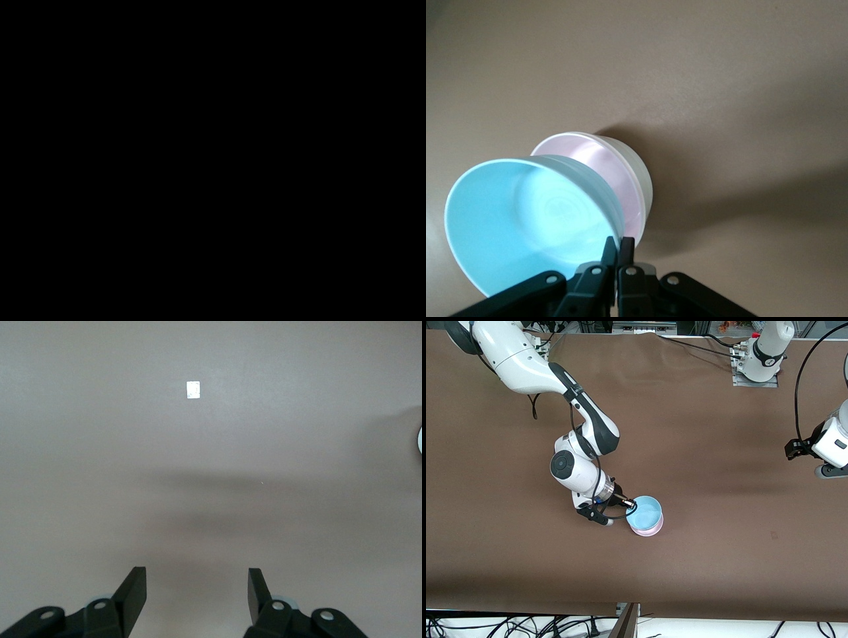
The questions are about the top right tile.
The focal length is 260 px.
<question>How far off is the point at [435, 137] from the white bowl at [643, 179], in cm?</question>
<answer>34.0</answer>
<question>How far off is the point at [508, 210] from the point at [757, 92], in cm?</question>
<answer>20.4</answer>
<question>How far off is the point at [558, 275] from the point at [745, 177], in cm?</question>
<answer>15.5</answer>
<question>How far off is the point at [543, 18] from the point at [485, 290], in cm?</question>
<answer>23.9</answer>
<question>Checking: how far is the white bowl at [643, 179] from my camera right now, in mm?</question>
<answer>219</answer>
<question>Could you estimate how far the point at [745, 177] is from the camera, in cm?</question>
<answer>20.3</answer>
